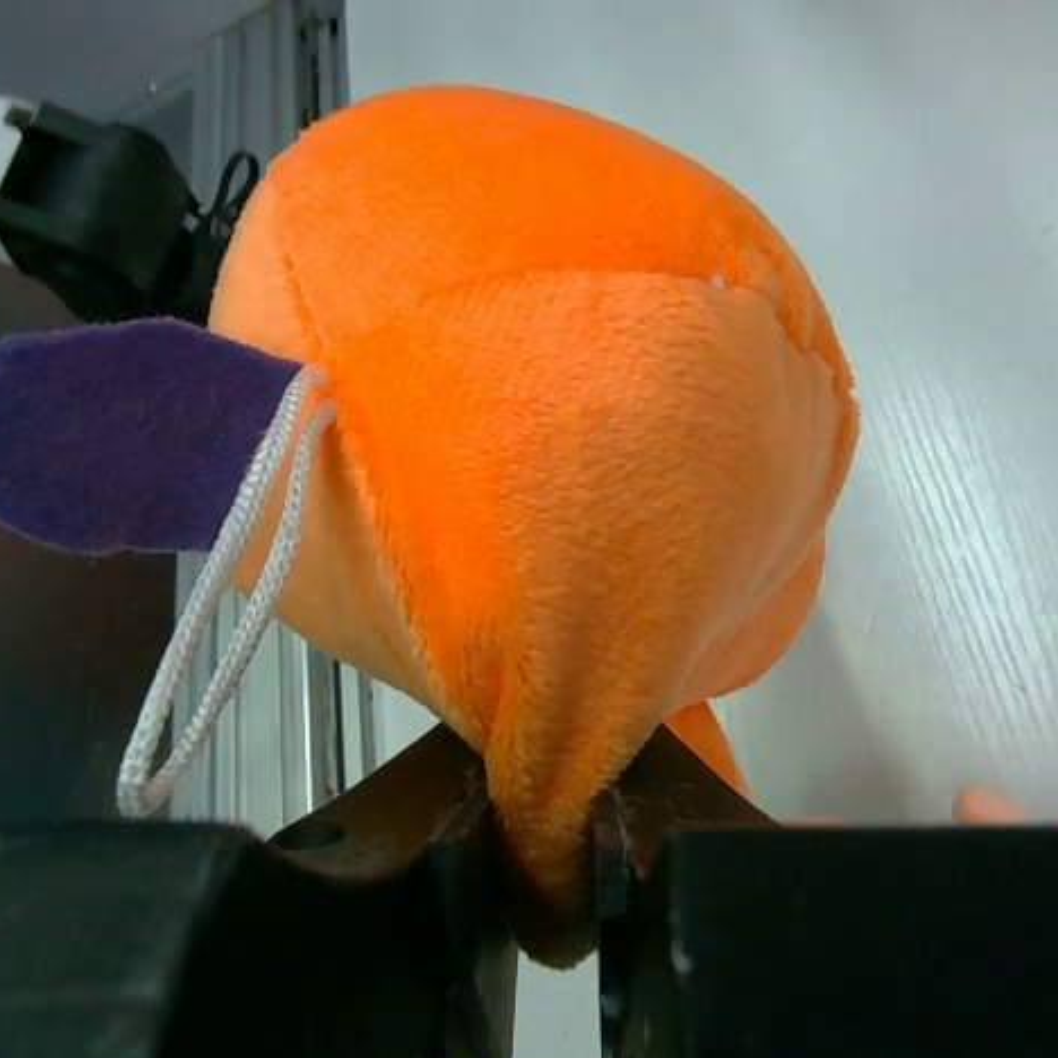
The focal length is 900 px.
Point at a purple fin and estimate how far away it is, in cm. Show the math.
Location: (105, 435)
Edge pixels: (67, 547), (155, 319)
Span in the image = √((155 − 67)² + (547 − 319)²) = 244 px
Physical span ≈ 2.6 cm
Distance = focal length × physical span ÷ span in the image = 900 × 2.6 ÷ 244 = 9.6 cm
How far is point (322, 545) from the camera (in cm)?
9.7
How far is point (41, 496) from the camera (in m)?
0.089
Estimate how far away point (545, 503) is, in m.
0.086
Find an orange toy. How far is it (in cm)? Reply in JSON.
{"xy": [541, 475], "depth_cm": 8.6}
